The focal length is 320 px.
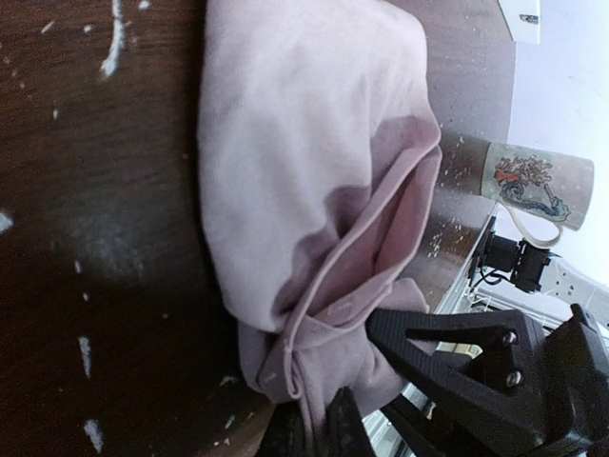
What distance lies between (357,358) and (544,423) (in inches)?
2.77

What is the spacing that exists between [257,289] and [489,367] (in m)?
0.09

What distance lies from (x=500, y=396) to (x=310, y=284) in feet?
0.25

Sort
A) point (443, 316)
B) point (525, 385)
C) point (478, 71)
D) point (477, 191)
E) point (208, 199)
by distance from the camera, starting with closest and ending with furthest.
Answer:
point (208, 199), point (525, 385), point (443, 316), point (478, 71), point (477, 191)

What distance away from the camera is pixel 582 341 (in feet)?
0.28

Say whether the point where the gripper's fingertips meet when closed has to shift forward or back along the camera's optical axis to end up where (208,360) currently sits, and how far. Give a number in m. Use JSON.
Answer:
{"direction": "back", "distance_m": 0.018}

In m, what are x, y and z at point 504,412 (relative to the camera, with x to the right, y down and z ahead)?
(0.062, 0.057, 0.081)

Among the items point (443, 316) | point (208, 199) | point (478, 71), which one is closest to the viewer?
point (208, 199)

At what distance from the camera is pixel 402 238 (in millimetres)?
106

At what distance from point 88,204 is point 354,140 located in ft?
0.20

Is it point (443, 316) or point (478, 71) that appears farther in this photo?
point (478, 71)

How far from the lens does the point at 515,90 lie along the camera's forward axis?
22.50 inches

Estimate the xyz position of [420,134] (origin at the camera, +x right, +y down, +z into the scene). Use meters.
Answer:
(0.037, -0.036, 0.104)

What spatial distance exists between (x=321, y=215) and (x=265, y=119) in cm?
2.9

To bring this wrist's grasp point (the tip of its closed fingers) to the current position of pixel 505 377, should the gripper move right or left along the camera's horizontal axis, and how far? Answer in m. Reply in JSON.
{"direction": "right", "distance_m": 0.064}

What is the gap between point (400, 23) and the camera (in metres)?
0.09

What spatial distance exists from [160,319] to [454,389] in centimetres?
8.9

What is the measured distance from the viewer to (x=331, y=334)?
8.5cm

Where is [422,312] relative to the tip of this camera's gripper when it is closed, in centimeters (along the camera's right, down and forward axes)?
(4.0, -2.4, 2.0)

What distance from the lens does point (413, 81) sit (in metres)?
0.10

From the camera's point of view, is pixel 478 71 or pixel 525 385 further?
pixel 478 71

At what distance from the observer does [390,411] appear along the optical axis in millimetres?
118

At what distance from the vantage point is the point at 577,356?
0.08m

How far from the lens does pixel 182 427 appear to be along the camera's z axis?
0.239 ft

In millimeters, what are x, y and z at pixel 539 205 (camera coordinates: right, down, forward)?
(269, -39, 316)

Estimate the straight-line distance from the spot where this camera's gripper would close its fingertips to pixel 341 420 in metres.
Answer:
0.02

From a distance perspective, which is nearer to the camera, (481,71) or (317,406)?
(317,406)
